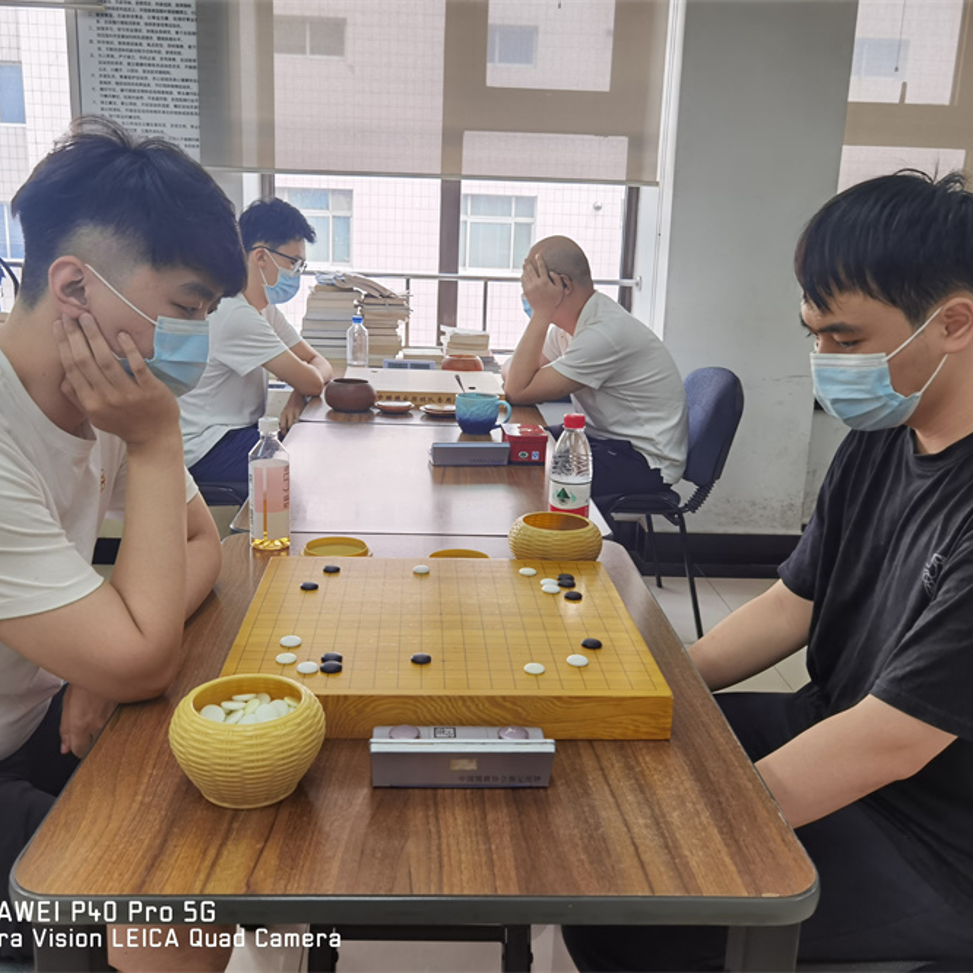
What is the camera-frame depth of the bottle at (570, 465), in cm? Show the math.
Edges: (575, 413), (566, 513)
True span across the line of sight ≈ 15.8 cm
Apparent span = √((575 − 566)² + (513 − 413)²) = 100 px
Focal length ≈ 1010 px
Depth = focal length × true span ÷ apparent span = 1010 × 15.8 ÷ 100 = 159.6 cm
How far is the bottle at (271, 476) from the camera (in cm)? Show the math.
Edges: (268, 417), (268, 551)
True span across the line of sight ≈ 21.0 cm
Apparent span = 551 − 417 = 134 px
Depth = focal length × true span ÷ apparent span = 1010 × 21.0 ÷ 134 = 158.3 cm
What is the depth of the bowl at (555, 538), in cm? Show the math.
Edges: (508, 533), (602, 538)
True span across the line of sight ≈ 13.9 cm
Apparent span = √((602 − 508)² + (538 − 533)²) = 94 px
Depth = focal length × true span ÷ apparent span = 1010 × 13.9 ÷ 94 = 149.4 cm
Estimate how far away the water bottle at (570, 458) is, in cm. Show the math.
Edges: (575, 413), (567, 513)
True span across the line of sight ≈ 15.8 cm
Apparent span = √((575 − 567)² + (513 − 413)²) = 100 px
Depth = focal length × true span ÷ apparent span = 1010 × 15.8 ÷ 100 = 159.6 cm
